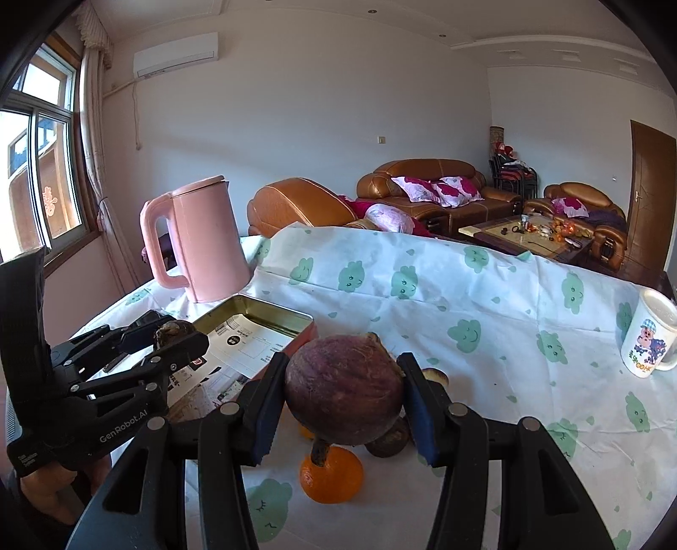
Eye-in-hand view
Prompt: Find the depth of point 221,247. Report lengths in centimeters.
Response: 41.7 cm

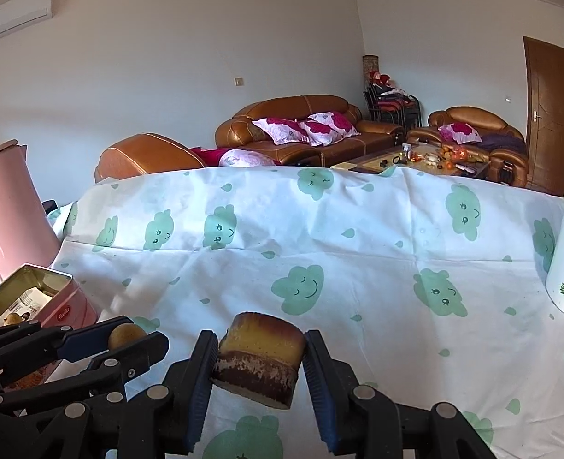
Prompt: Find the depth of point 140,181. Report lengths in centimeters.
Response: 40.1 cm

